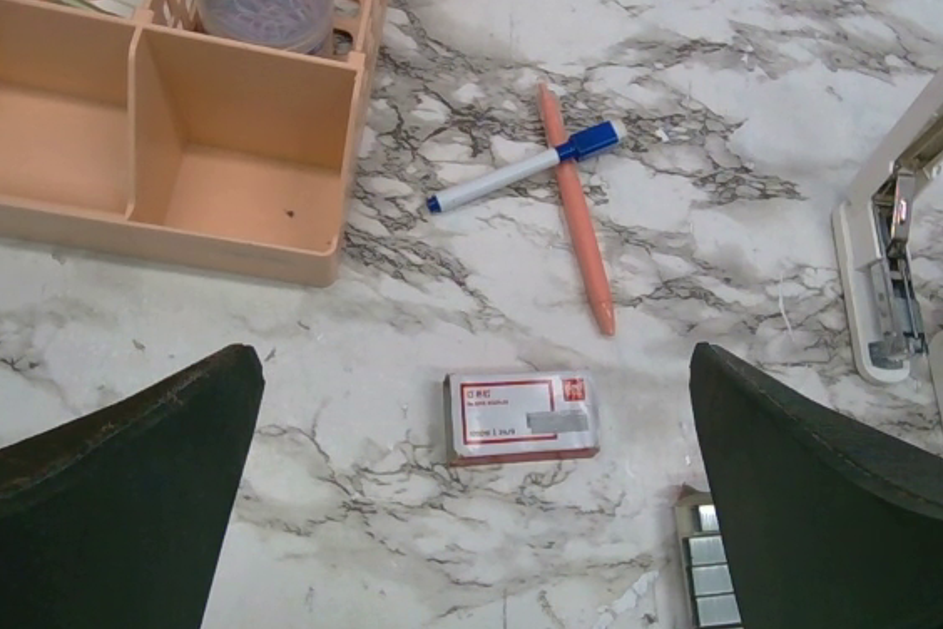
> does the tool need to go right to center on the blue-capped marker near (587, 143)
yep
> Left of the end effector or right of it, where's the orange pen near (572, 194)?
Right, I think.
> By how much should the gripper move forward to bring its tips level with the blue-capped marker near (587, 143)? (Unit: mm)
Approximately 207 millimetres.
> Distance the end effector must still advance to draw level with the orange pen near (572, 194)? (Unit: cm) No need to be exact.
Approximately 19 centimetres.
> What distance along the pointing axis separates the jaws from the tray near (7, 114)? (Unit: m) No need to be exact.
About 0.17 metres along the axis.
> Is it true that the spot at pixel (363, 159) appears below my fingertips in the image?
Nope.
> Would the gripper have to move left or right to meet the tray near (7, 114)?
For the tray near (7, 114), it's left.
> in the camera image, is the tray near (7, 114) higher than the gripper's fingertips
Yep.
